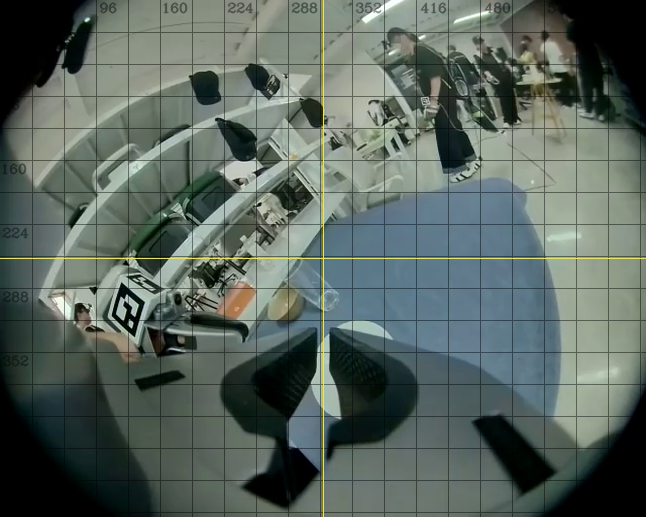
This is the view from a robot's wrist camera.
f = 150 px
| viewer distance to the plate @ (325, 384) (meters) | 0.206 |
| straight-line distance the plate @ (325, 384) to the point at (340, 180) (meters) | 1.887 |
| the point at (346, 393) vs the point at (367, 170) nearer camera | point at (346, 393) |
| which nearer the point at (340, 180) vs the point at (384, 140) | point at (384, 140) |
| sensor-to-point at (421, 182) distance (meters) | 0.843 |
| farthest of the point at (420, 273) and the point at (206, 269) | point at (206, 269) |
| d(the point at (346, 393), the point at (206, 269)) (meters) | 4.004 |
